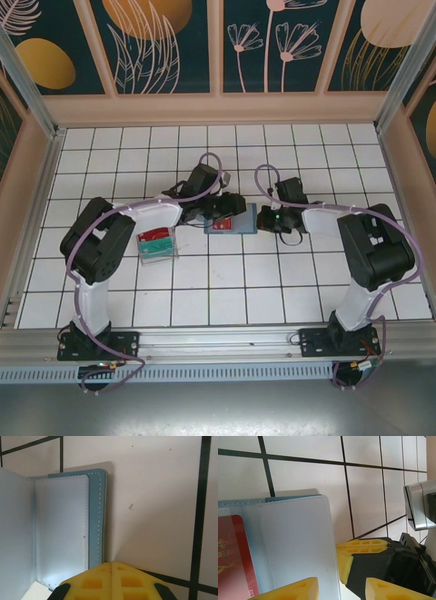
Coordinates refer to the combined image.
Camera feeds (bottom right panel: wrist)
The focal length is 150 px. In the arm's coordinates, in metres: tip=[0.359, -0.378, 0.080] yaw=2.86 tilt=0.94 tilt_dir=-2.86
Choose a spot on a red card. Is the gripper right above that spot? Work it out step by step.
Red card: at (231, 562)
Where the gripper would land: (288, 566)
Gap right in the picture ~ -0.044 m
Gap up in the picture ~ 0.012 m
Picture right, in the arm's axes = (cos(yaw), sin(yaw)) = (cos(2.86), sin(2.86)) = (-0.961, 0.278)
Picture up, in the arm's axes = (-sin(yaw), cos(yaw)) = (-0.278, -0.961)
Move = gap right * picture right + gap up * picture up = -0.044 * (-0.961, 0.278) + 0.012 * (-0.278, -0.961) = (0.039, -0.024) m
Target = tip + move = (0.359, -0.378) + (0.039, -0.024) = (0.398, -0.402) m
Length of the move = sqrt(0.039**2 + (-0.024)**2) = 0.046 m
Lined up (within 0.02 m)? 0.046 >= 0.02, so no
